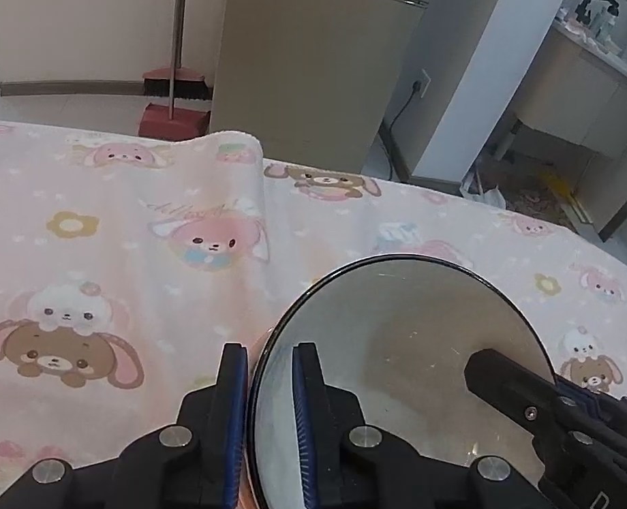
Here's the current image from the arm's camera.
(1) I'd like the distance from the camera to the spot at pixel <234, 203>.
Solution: Estimated at 26.6 centimeters.
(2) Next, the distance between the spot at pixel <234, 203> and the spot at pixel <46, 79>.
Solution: It comes to 161.0 centimeters.
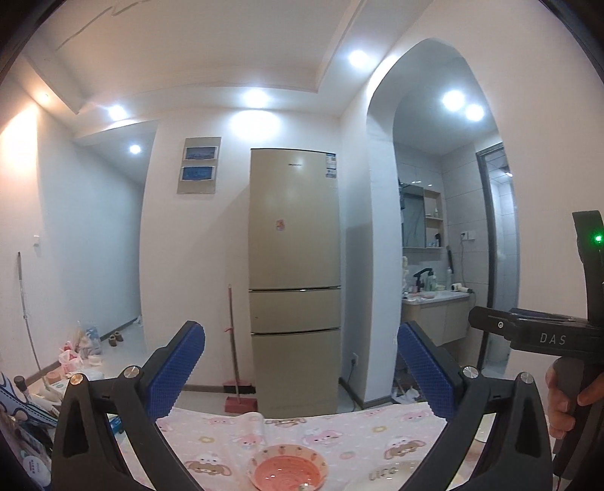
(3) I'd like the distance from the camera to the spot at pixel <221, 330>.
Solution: Estimated at 159.8 centimeters.
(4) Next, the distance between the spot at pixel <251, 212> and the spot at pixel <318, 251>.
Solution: It comes to 42.4 centimeters.
